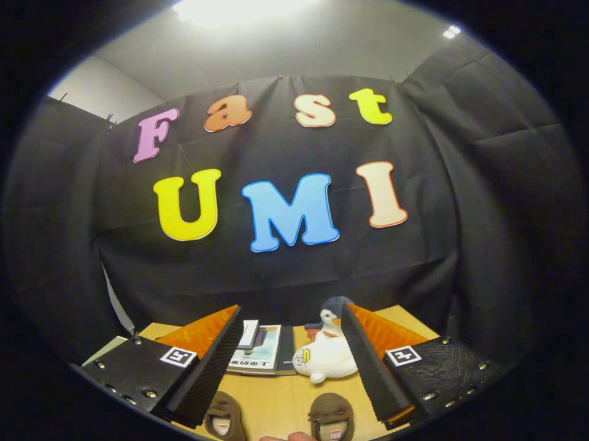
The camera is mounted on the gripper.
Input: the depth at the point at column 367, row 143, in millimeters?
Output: 784 millimeters
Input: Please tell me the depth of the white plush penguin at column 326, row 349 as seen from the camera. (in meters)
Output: 0.394 meters
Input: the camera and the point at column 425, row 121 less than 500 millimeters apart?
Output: no
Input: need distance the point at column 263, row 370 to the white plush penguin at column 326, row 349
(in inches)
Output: 7.1 inches
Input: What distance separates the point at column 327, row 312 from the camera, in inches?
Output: 19.0 inches
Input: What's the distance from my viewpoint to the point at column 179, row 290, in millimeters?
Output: 769 millimeters
